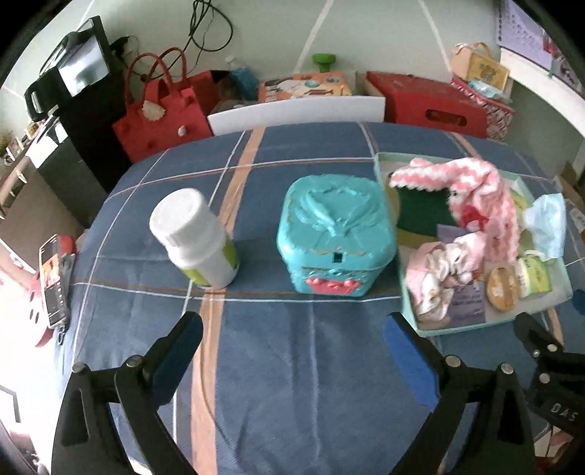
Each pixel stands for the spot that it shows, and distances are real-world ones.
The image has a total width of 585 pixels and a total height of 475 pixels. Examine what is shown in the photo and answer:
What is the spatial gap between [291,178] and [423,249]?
0.685ft

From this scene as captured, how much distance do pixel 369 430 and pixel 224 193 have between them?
1.096 feet

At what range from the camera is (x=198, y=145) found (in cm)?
42.4

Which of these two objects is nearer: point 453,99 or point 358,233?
point 358,233

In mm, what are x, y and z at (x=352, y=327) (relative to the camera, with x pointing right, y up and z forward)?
(55, -68, 188)

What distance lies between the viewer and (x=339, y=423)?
0.467 feet

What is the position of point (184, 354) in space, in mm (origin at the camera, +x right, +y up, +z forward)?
(-46, -44, 81)

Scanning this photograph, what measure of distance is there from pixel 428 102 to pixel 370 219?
1.768 feet

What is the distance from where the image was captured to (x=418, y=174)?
20.0cm

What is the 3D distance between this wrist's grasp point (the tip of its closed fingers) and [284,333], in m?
0.076

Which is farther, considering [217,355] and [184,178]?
[184,178]

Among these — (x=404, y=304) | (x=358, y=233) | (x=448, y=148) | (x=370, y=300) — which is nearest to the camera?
(x=358, y=233)

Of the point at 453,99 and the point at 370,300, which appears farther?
the point at 453,99

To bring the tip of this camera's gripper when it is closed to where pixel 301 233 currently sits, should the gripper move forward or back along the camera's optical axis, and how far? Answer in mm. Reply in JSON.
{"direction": "forward", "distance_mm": 19}

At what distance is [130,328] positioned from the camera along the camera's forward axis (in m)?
0.211

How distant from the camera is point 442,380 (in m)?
0.055

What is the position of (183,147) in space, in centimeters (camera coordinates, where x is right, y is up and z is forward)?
(-24.8, 23.7, 43.5)

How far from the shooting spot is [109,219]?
32.6 centimetres

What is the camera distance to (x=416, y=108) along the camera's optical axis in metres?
0.423

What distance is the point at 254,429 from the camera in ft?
0.482

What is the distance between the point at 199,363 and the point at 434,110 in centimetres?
71.0

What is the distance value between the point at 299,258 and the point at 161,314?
18.3 cm

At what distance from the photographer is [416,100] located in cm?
41.1

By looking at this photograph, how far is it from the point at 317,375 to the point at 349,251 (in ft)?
0.362

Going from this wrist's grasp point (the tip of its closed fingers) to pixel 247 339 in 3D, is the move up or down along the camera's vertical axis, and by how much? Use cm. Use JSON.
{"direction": "down", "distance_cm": 4.8}

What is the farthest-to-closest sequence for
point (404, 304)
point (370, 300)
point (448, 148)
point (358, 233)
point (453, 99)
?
1. point (453, 99)
2. point (448, 148)
3. point (370, 300)
4. point (404, 304)
5. point (358, 233)

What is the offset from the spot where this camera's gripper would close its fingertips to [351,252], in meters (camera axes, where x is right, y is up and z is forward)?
(0.038, 0.034, 0.009)
